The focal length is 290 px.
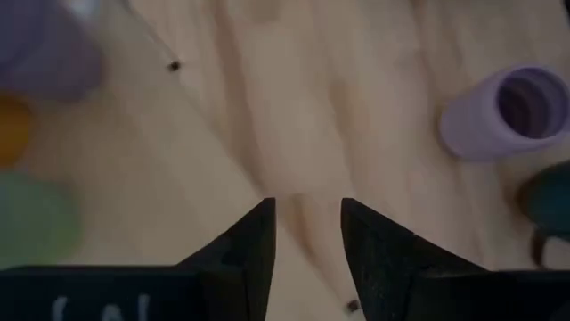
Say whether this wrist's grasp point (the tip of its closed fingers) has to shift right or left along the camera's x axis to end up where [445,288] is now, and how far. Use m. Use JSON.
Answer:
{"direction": "right", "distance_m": 0.017}

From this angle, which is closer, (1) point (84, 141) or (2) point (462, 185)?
(1) point (84, 141)

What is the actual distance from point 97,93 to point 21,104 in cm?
6.4

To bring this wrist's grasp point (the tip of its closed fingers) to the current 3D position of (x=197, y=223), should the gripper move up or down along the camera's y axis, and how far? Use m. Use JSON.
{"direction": "down", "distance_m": 0.028}

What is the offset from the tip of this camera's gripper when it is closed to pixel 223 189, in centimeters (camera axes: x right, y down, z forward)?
(-6.1, 0.2, 12.2)

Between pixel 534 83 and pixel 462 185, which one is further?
pixel 462 185

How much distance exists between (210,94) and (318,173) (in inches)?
7.08

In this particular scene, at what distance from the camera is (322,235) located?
1.207 ft

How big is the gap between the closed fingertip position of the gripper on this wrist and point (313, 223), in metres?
0.268

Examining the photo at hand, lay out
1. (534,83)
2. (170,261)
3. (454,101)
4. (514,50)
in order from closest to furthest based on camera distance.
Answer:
(170,261), (534,83), (454,101), (514,50)

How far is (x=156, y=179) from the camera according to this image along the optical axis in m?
0.233

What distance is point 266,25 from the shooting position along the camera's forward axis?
1.314ft

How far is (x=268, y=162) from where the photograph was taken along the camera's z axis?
379mm

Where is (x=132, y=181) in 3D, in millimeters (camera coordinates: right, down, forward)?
(-125, 15, 233)

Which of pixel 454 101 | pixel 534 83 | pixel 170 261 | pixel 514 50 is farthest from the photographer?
pixel 514 50

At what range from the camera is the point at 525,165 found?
374mm

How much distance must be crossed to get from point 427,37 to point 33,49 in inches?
16.74

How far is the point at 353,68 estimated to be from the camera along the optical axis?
39.2cm

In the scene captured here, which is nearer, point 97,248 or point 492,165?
point 97,248

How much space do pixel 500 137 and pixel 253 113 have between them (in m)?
0.279

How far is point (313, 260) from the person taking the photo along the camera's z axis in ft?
1.196

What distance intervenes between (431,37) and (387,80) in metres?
0.088

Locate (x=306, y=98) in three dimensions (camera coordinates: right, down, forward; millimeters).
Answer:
(27, -87, 389)

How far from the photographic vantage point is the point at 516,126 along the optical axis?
1.101 feet

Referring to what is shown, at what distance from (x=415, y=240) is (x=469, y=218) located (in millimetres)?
362

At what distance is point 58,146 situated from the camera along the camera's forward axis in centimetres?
23.7

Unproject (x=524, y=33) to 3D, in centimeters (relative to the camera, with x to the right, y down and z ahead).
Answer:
(32.7, -17.9, 39.3)
